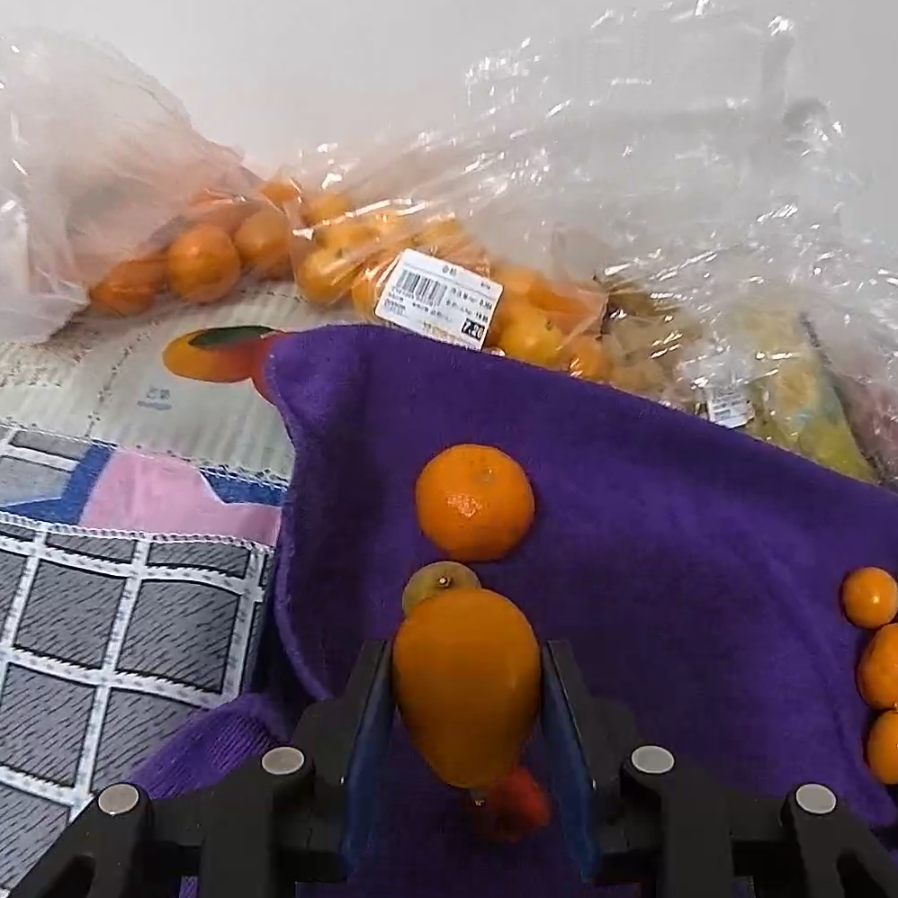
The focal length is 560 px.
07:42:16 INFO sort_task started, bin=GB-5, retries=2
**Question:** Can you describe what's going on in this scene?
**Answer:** A gripper is over a purple cloth with several pieces of fruit lying on it. Behind the cloth are clear plastic bags, some full of orange citrus fruit and with printed labels. Patterned fabric, including a grey piece with a white grid, shows on the left.

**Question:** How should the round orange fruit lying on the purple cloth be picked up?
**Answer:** Grip it gently around its sides, so the skin isn't bruised or split.

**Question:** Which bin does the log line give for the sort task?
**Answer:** GB-5

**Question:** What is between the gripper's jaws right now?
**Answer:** An oblong orange fruit

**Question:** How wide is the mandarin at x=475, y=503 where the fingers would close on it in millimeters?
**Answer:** 40 mm wide.

